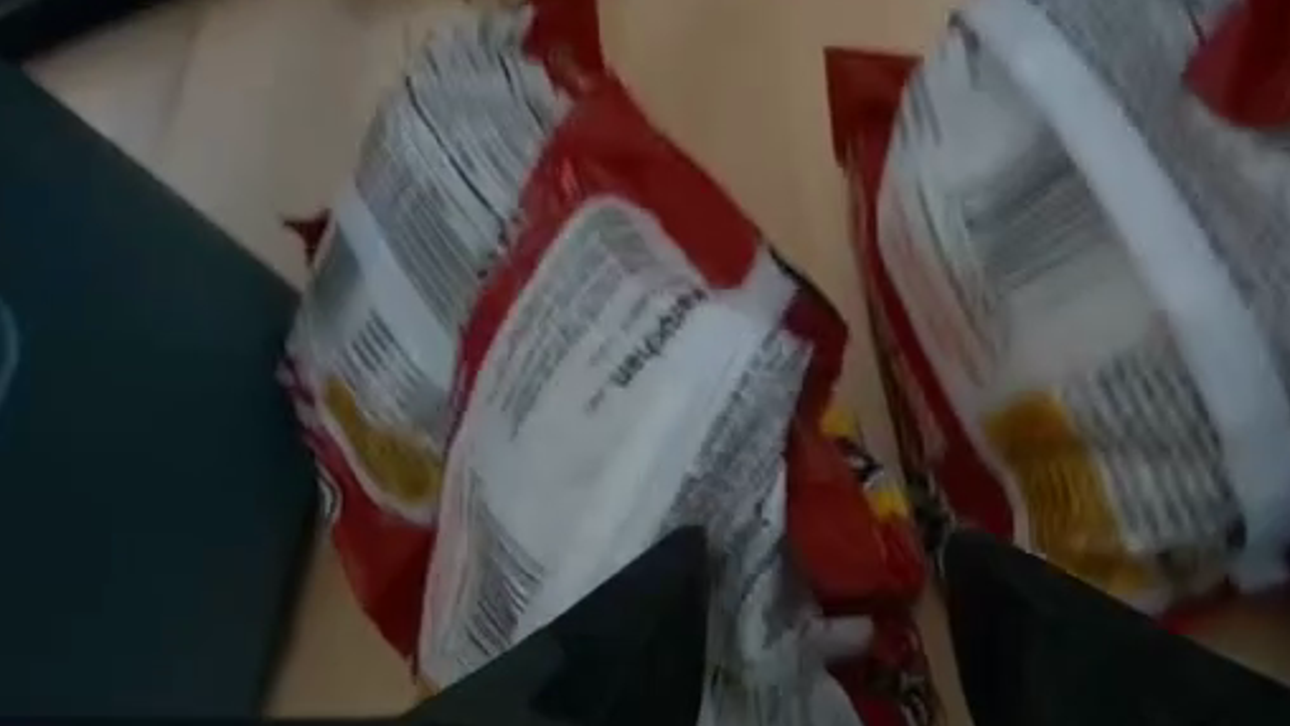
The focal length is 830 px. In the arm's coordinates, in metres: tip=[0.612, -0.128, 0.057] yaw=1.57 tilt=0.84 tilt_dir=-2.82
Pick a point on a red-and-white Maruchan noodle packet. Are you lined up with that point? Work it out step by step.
Red-and-white Maruchan noodle packet: pixel (410, 234)
Where the gripper would land if it went straight down: (844, 573)
Offset right in the image ≈ -0.083 m
Offset up in the image ≈ 0.073 m
Image right, in the arm's axes = (cos(yaw), sin(yaw)) = (cos(1.57), sin(1.57)) = (0.001, 1.000)
Image up, in the arm's axes = (-sin(yaw), cos(yaw)) = (-1.000, 0.001)
Move = offset right × image right + offset up × image up = -0.083 × (0.001, 1.000) + 0.073 × (-1.000, 0.001) = (-0.073, -0.083) m
New position = tip + move = (0.612, -0.128) + (-0.073, -0.083) = (0.539, -0.211) m
Distance to move = √((-0.073)² + (-0.083)²) = 0.111 m
Lined up (within 0.02 m)? 0.111 ≥ 0.02, so no
